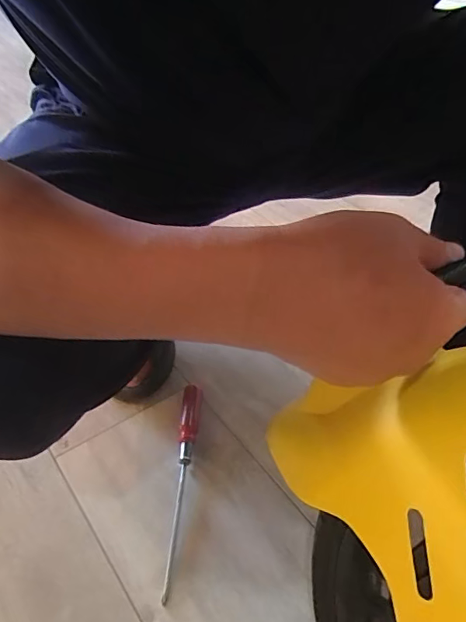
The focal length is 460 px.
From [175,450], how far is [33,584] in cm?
19.8

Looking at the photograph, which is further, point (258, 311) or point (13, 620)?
point (13, 620)

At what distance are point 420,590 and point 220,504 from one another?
323 millimetres

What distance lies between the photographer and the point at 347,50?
0.395 meters

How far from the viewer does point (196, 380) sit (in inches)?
25.82

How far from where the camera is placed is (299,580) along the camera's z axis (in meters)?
0.473

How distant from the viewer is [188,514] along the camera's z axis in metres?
0.516

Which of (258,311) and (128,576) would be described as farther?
(128,576)

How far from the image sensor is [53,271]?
0.202 metres

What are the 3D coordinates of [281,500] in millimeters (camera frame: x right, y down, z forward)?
(57, 221, 536)

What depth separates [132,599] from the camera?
0.453m

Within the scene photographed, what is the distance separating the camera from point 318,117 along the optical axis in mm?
424

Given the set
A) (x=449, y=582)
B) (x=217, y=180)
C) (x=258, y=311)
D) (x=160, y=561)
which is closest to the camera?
(x=258, y=311)

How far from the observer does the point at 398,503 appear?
0.806 ft

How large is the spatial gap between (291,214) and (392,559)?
855 mm

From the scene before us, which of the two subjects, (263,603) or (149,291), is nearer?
(149,291)

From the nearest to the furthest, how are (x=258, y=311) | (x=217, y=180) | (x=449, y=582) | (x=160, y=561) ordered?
(x=258, y=311) < (x=449, y=582) < (x=217, y=180) < (x=160, y=561)

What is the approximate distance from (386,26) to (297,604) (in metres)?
0.541

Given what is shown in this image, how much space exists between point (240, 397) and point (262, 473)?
11.7cm

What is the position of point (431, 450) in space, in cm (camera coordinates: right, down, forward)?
(10.2, 7.2, 23.6)

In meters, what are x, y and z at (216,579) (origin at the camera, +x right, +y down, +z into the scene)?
(-0.017, 0.278, 0.474)

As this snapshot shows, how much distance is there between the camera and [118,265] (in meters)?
0.195

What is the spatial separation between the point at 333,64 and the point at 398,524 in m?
0.365
